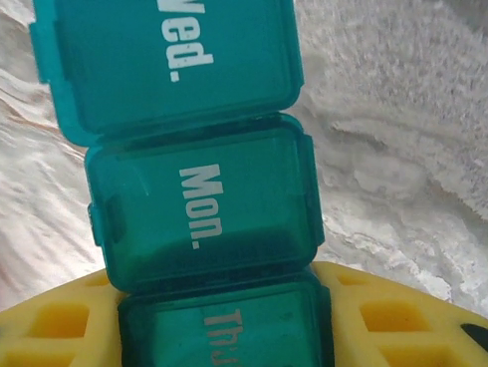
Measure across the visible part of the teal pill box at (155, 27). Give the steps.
Physical span ≈ 4.3 cm
Edge pixels: (33, 44), (292, 10)
Span in pixels = sqrt((292 - 33)^2 + (44 - 10)^2) = 261 px
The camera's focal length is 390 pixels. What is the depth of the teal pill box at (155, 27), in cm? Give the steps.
Distance = focal length * physical span / span in pixels = 390 * 4.3 / 261 = 6.4 cm
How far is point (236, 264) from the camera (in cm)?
6.9
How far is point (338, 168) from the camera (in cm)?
15.0
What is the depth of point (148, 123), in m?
0.066
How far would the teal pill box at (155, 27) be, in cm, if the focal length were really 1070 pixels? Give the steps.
Distance = focal length * physical span / span in pixels = 1070 * 4.3 / 261 = 17.6 cm
